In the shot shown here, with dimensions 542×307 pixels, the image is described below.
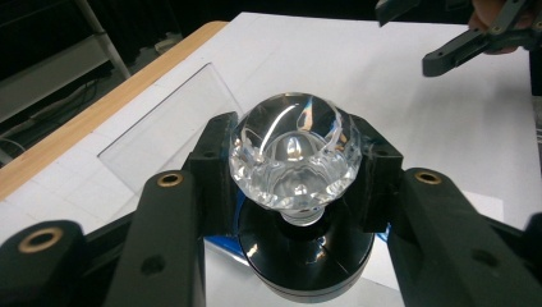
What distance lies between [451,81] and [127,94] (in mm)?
491

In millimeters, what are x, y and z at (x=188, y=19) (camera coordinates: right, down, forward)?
(-372, -601, 1238)

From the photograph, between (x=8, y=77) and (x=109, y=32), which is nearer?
(x=8, y=77)

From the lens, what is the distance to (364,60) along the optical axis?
411mm

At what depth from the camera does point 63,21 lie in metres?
1.399

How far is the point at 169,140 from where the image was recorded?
9.81 inches

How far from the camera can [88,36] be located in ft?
4.978

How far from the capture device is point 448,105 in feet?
1.058

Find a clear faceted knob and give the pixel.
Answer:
[294,150]

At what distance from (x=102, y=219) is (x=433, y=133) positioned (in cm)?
35.5

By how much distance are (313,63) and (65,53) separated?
158.5cm

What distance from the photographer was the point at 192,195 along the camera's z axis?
2.83 inches

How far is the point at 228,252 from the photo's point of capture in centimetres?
22.0

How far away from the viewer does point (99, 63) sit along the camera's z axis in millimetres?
1595

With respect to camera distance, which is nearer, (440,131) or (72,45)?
(440,131)

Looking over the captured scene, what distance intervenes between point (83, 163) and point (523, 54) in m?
0.590

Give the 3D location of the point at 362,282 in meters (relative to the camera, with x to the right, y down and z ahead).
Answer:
(0.067, 0.095, 0.205)

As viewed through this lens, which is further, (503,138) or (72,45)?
(72,45)
